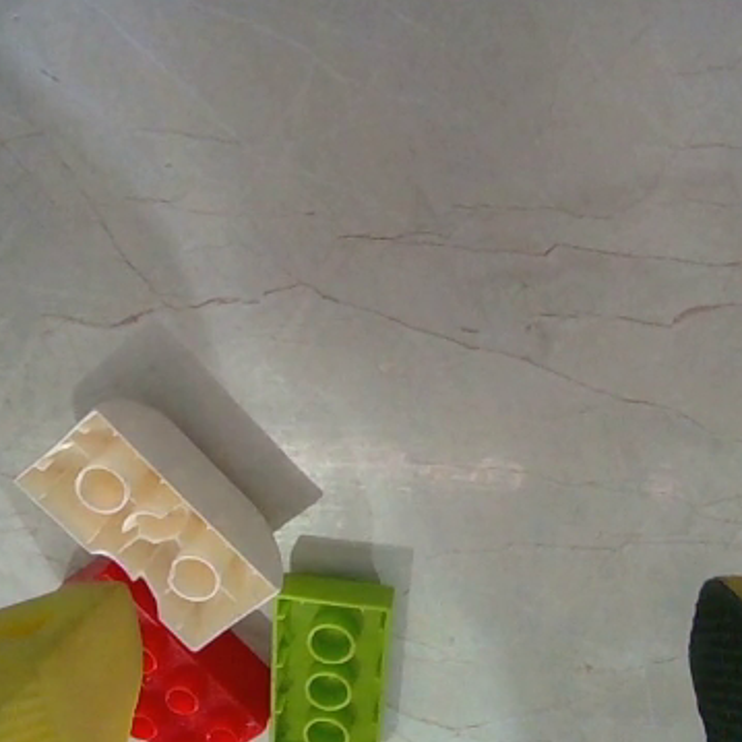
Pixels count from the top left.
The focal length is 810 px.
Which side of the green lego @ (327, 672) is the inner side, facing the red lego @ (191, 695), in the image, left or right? left
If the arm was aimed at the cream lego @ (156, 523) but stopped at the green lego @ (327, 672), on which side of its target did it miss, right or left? right
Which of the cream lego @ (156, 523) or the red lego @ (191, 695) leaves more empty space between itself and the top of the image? the red lego
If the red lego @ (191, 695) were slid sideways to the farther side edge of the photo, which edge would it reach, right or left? right
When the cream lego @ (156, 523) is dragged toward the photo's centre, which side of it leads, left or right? right
